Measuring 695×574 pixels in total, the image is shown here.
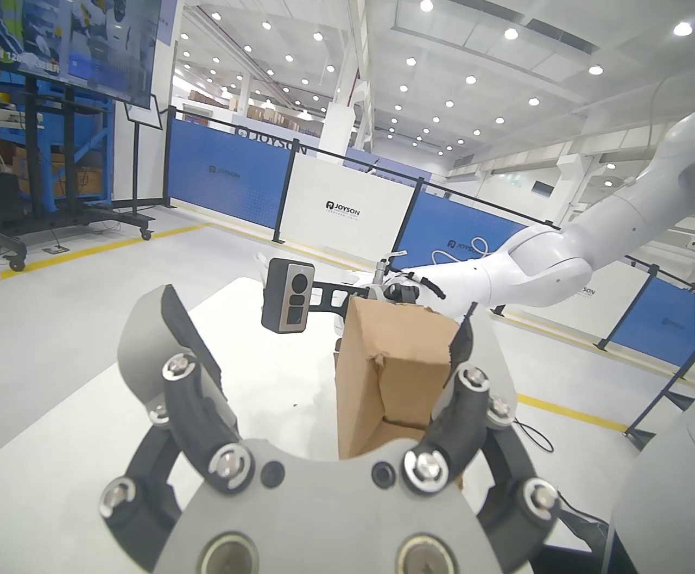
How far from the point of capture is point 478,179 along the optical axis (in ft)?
17.968

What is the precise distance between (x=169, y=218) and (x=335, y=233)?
6.195 feet

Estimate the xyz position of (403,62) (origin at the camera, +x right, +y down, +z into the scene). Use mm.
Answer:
(1306, -4197, 4551)

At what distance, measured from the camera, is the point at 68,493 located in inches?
8.28

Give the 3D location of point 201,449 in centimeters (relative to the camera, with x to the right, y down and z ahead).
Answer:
(-3.3, 4.0, 6.4)

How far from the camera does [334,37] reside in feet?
13.325

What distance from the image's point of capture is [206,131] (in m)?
2.874

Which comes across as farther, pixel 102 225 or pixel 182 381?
pixel 102 225

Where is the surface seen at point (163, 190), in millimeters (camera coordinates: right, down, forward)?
(-2138, -1285, 3213)

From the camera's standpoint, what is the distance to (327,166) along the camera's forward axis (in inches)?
109.59

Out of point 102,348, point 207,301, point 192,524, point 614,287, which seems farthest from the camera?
point 614,287

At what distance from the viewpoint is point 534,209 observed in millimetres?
5042

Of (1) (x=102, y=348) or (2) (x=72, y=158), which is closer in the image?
(1) (x=102, y=348)

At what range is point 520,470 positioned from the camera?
67mm

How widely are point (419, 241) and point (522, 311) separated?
1602 mm

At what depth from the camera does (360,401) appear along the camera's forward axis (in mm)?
132

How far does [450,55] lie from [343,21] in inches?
73.60

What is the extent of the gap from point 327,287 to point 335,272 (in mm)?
2536

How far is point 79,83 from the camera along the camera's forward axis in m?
1.399

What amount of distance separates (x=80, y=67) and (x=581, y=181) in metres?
6.661

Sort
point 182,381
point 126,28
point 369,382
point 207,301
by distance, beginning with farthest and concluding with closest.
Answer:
point 126,28 > point 207,301 > point 369,382 > point 182,381

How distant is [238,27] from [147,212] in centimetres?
375.2

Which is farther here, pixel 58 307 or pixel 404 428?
pixel 58 307
